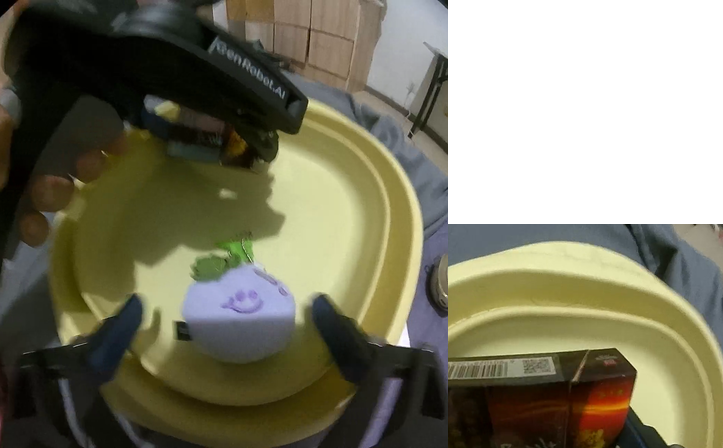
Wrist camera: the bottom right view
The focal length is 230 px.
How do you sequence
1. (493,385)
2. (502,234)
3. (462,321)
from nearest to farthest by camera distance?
(493,385) → (462,321) → (502,234)

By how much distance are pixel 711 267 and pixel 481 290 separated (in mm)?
264

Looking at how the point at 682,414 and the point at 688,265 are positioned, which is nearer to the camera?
the point at 682,414

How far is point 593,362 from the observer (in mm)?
90

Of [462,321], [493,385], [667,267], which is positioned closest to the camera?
[493,385]

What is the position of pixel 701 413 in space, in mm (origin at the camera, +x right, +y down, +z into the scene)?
(93, 56, 156)

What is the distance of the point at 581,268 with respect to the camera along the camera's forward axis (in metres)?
0.106

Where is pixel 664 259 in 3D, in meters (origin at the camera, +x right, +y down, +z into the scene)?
(0.075, -0.068, 0.196)

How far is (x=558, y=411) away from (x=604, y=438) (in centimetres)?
2.8

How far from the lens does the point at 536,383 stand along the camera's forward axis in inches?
2.92

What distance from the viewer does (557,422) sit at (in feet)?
0.269

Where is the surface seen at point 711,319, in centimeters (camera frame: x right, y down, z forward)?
(13.1, -1.7, 21.2)

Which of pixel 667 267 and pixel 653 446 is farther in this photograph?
pixel 667 267

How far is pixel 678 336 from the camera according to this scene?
0.147 m

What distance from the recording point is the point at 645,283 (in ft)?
0.399

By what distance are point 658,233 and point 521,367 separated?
18.2cm

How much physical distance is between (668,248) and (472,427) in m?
0.207

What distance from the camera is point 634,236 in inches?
7.37

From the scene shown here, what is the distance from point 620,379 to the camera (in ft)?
0.272

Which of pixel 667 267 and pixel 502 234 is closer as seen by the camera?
pixel 502 234

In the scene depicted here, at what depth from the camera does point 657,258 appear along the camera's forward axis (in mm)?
193

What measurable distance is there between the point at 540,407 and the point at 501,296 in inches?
2.05

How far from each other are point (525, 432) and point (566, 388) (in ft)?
0.078
